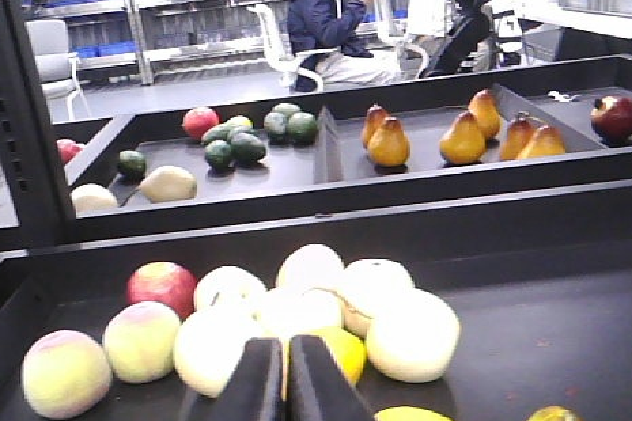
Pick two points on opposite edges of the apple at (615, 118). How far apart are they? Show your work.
Real span ≈ 8.1 cm
Edges: (597, 99), (631, 134)
Apparent span = sqrt((631 - 597)^2 + (134 - 99)^2) = 49 px
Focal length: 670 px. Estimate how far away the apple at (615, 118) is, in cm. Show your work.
Depth = focal length * real span / apparent span = 670 * 8.1 / 49 = 110.8 cm
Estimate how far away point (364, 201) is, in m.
0.918
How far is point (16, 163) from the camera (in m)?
0.827
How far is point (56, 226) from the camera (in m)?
0.864
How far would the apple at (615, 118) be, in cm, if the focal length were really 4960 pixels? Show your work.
Depth = focal length * real span / apparent span = 4960 * 8.1 / 49 = 819.9 cm
